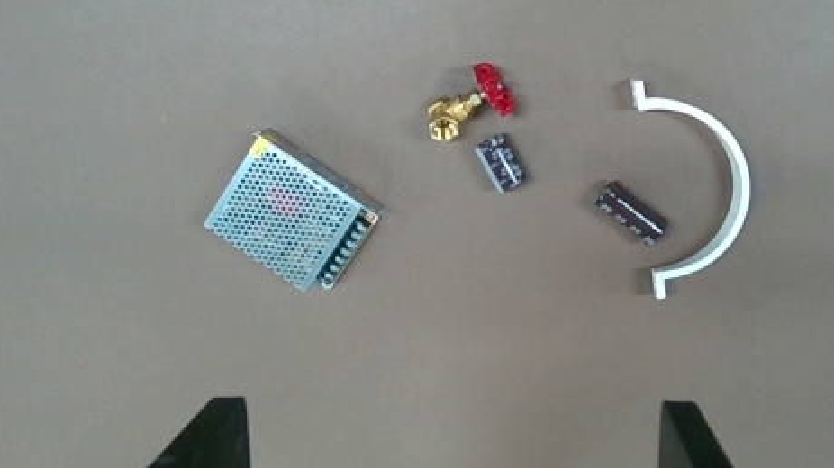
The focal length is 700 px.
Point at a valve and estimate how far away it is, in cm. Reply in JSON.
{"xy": [449, 114], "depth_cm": 60.5}
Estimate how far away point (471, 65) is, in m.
0.628
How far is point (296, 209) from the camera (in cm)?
61.9
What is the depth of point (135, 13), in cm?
63.1
